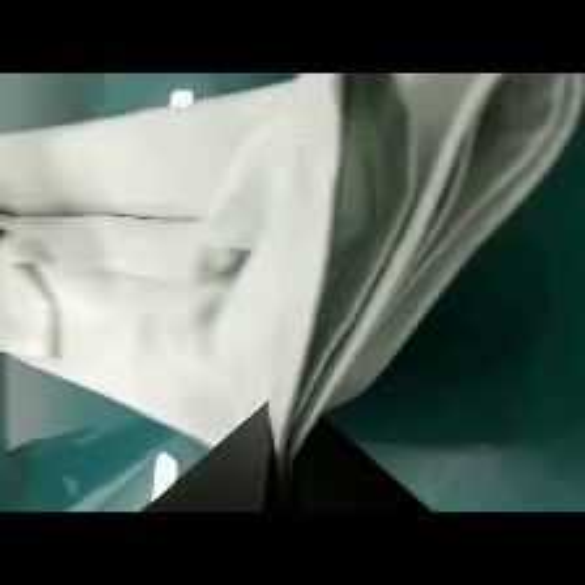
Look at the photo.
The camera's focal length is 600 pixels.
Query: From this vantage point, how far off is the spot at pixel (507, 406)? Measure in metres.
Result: The image puts the spot at pixel (507, 406) at a depth of 0.208 meters.
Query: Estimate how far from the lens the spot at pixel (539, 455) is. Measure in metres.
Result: Along the camera's viewing axis, the spot at pixel (539, 455) is 0.206 meters out.
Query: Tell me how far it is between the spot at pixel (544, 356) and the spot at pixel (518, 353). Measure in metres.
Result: The distance separating the spot at pixel (544, 356) and the spot at pixel (518, 353) is roughly 0.008 meters.
